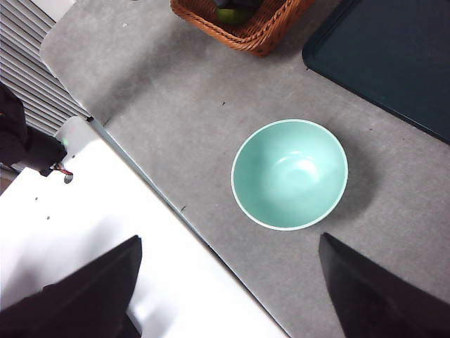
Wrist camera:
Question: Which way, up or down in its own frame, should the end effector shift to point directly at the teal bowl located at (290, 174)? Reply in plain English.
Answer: Go down.

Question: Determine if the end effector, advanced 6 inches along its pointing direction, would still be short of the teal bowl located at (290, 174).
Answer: Yep

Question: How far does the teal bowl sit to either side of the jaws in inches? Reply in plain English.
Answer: Best guess: 2.8 inches to the right.

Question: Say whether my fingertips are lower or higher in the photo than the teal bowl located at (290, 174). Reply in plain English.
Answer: The fingertips are lower in the photo.

